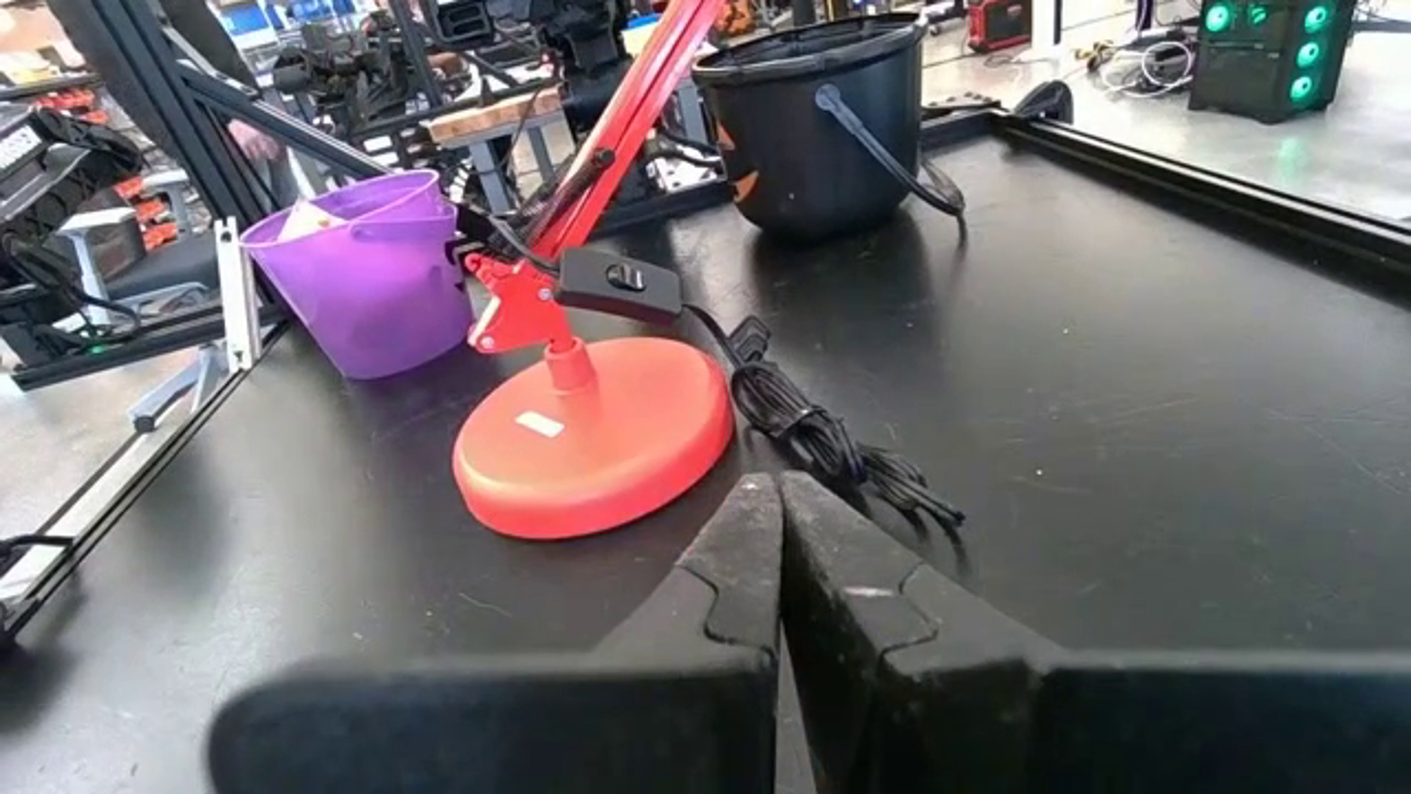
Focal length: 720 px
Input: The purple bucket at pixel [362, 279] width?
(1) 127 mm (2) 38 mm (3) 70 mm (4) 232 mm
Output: 1
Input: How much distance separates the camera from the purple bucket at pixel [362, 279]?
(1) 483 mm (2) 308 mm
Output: 1
